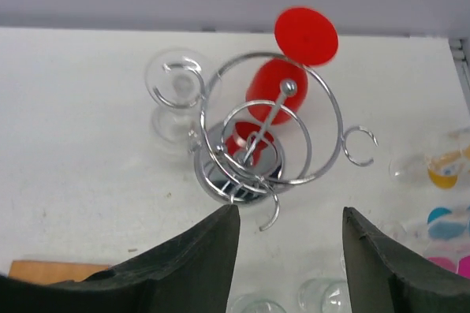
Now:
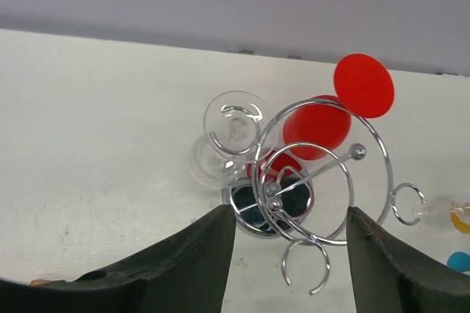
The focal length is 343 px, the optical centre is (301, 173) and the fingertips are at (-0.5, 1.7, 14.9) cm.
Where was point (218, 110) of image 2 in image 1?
[160, 69]
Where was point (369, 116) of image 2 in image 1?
[312, 63]
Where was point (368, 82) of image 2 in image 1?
[310, 33]
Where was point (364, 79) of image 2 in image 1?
[306, 30]
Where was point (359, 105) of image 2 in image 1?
[302, 54]
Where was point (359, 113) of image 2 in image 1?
[302, 62]
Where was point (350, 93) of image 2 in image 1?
[292, 44]
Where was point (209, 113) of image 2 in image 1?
[150, 72]
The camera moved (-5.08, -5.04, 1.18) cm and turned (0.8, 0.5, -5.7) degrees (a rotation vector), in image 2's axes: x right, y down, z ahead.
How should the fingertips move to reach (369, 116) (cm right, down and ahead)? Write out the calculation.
Same point in image 1: (312, 63)
Lens distortion: small
Corrected for the turn = (312, 63) rotated by (-0.8, -0.5, 5.7) degrees = (320, 70)
Parallax in x = 320 - 369 = -49 px
Pixels from centre = 320 - 301 = 19 px
Depth = (focal length · move right - pixels from centre · move ahead) / parallax = (343 · (-5.08) - 19 · 1.18) / (-49) = (-1742.44 - 22.42) / (-49) = -1764.86 / (-49) = 36.0 cm
Right of the camera = (x - centre x) · depth / focal length = (369 - 301) · 36.0 / 343 = 7.1 cm
Down from the camera = (y - centre y) · depth / focal length = (116 - 173) · 36.0 / 343 = -6.0 cm
From the fingertips = (right, down, depth) - fingertips = (7.1, -6.0, 36.0) - (-0.5, 1.7, 14.9) = (7.6, -7.7, 21.1) cm
Would closing now pinch that exact spot? no
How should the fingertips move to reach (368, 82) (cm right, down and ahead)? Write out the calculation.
Same point in image 1: (310, 33)
Lens distortion: small
Corrected for the turn = (310, 33) rotated by (-0.8, -0.5, 5.7) degrees = (321, 40)
Parallax in x = 321 - 368 = -47 px
Pixels from centre = 321 - 301 = 20 px
Depth = (focal length · move right - pixels from centre · move ahead) / parallax = (343 · (-5.08) - 20 · 1.18) / (-47) = (-1742.44 - 23.6) / (-47) = -1766.04 / (-47) = 37.6 cm
Right of the camera = (x - centre x) · depth / focal length = (368 - 301) · 37.6 / 343 = 7.3 cm
Down from the camera = (y - centre y) · depth / focal length = (82 - 173) · 37.6 / 343 = -10.0 cm
From the fingertips = (right, down, depth) - fingertips = (7.3, -10.0, 37.6) - (-0.5, 1.7, 14.9) = (7.8, -11.7, 22.7) cm
Would closing now pinch that exact spot? no
